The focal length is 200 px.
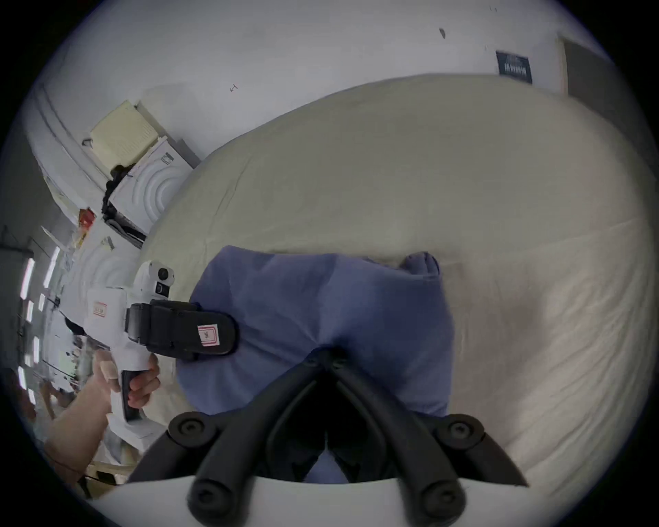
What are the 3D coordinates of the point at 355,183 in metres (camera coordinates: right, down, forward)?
(0.031, -0.097, 0.218)

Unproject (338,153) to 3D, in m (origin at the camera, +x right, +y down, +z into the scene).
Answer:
(0.013, -0.171, 0.272)

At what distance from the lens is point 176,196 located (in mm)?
806

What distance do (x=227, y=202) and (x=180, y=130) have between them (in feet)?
4.08

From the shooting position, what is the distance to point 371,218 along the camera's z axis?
0.18m

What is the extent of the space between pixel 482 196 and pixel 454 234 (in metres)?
0.06

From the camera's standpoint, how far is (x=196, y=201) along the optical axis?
1.620 feet

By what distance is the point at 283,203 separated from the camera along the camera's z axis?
0.26 meters

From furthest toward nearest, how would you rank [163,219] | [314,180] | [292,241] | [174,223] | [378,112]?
1. [163,219]
2. [174,223]
3. [378,112]
4. [314,180]
5. [292,241]

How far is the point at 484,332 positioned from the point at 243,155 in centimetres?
68.5

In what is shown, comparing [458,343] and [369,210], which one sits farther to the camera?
[369,210]

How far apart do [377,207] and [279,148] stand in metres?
0.34

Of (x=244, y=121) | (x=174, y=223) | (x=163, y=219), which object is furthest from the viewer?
(x=244, y=121)

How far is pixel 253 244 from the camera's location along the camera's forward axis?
0.24 meters

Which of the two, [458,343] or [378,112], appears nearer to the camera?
[458,343]

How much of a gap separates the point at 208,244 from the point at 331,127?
337 millimetres

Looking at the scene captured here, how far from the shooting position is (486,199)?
13.9 cm

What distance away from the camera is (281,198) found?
266 millimetres

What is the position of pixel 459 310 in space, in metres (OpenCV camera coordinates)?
(0.091, 0.033, 0.115)

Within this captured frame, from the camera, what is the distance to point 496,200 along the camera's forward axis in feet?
0.44

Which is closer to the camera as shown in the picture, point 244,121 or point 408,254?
point 408,254

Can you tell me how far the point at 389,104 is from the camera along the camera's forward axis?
12.78 inches

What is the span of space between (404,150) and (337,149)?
11.2cm
